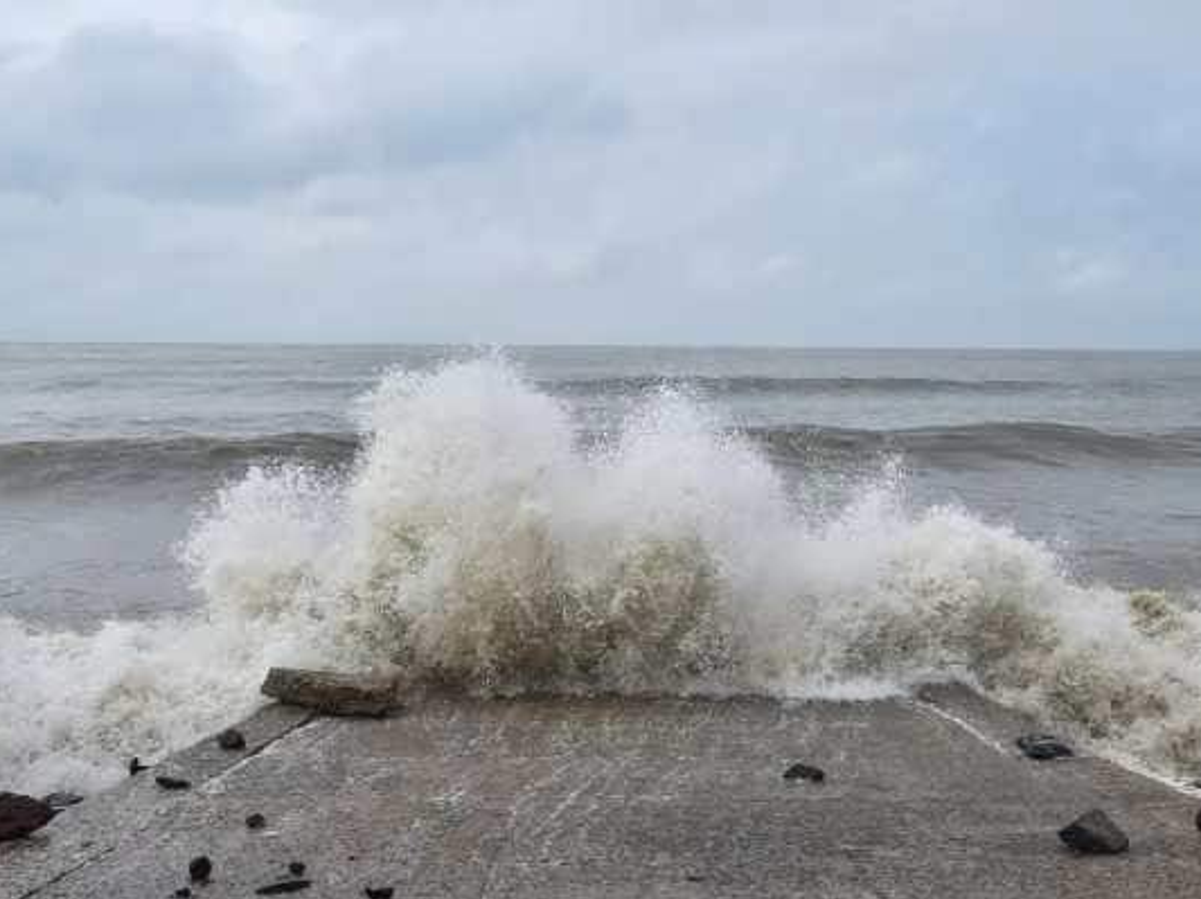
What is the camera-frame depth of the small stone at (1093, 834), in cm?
420.7
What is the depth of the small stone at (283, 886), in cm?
377.5
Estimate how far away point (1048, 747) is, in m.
5.516
